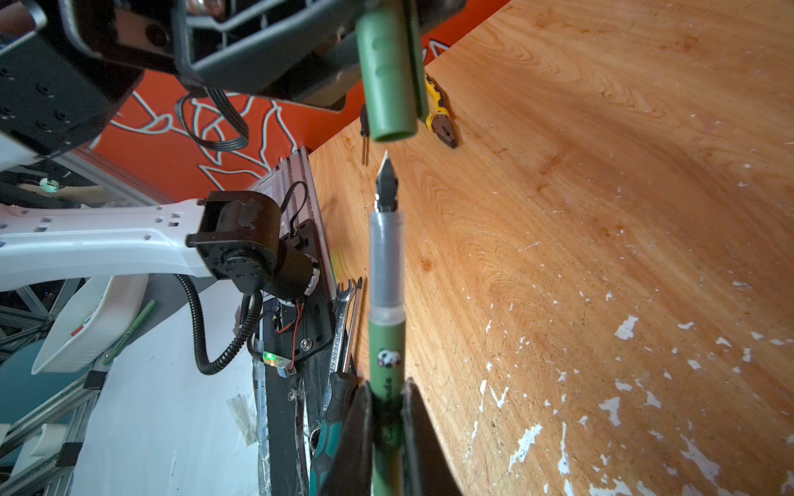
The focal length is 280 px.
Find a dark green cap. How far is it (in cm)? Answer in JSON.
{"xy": [389, 86], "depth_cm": 7.0}
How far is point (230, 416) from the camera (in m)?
0.341
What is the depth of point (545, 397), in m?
0.213
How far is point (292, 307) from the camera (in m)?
0.366
